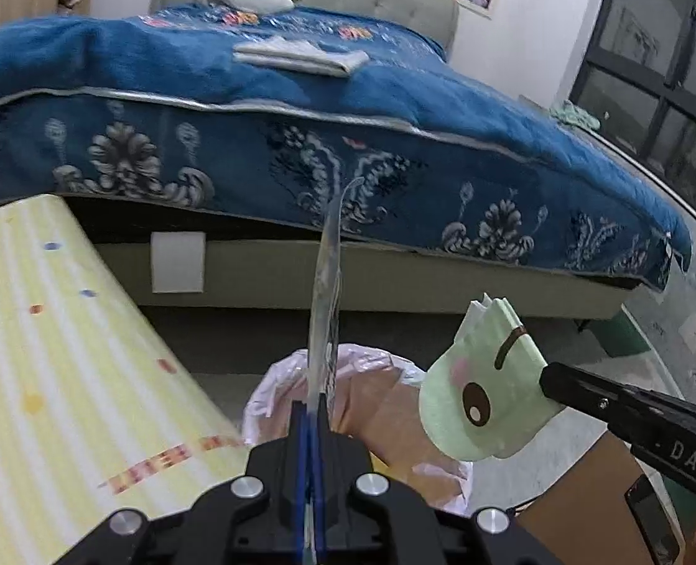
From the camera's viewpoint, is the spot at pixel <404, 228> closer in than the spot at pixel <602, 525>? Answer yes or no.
No.

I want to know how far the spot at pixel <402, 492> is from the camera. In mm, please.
72

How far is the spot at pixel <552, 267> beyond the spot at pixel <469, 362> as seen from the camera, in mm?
541

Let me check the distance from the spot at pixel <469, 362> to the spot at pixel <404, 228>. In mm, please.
397

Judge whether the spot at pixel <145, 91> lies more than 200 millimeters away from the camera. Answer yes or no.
Yes.

